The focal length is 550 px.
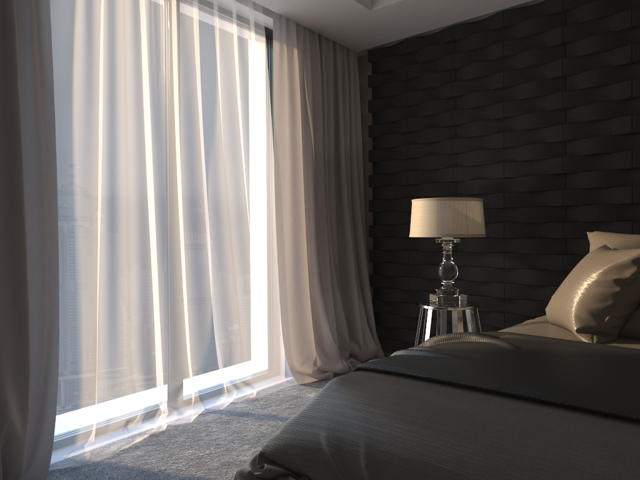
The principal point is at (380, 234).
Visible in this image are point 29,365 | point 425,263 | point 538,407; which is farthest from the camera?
point 425,263

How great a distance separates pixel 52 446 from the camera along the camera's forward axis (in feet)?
7.56

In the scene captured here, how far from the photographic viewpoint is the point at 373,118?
441 cm

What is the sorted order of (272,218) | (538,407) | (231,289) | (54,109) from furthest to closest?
(272,218) > (231,289) > (54,109) > (538,407)

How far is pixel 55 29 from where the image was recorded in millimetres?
2452

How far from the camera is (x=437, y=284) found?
4018mm

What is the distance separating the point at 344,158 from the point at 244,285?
4.29 feet

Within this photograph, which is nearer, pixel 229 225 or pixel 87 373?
pixel 87 373

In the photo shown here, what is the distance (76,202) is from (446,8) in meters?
2.50

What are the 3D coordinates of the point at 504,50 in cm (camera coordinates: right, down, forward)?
(82, -121, 361)

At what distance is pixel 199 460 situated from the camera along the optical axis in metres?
2.52

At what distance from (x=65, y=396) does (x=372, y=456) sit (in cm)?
175

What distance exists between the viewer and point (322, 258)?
157 inches

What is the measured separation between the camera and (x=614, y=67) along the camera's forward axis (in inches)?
125

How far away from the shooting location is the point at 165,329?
2.99 metres

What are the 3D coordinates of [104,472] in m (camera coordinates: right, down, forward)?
(-1.21, 1.04, 2.41)

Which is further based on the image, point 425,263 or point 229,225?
point 425,263

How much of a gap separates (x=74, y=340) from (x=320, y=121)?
2.20 metres

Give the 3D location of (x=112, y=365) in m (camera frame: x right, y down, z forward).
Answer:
(-1.33, 0.65, 2.72)

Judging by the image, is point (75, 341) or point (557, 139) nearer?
point (75, 341)

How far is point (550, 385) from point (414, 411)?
15.1 inches

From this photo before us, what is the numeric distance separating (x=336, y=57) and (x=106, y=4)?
1852 millimetres

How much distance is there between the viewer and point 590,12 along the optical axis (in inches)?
128
